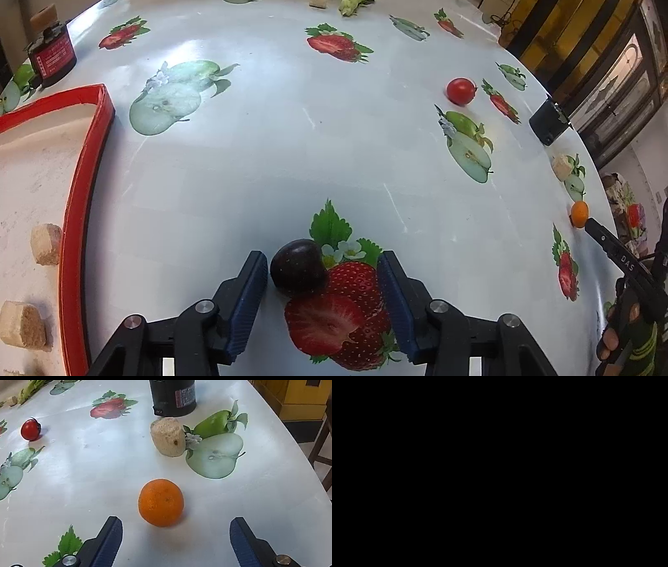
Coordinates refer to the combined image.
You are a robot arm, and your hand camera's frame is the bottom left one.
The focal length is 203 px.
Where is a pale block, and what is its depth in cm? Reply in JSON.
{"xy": [168, 436], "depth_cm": 19.4}
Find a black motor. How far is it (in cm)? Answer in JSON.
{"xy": [173, 388], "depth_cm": 22.6}
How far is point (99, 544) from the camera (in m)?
0.09
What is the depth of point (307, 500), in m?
0.12
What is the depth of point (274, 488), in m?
0.15
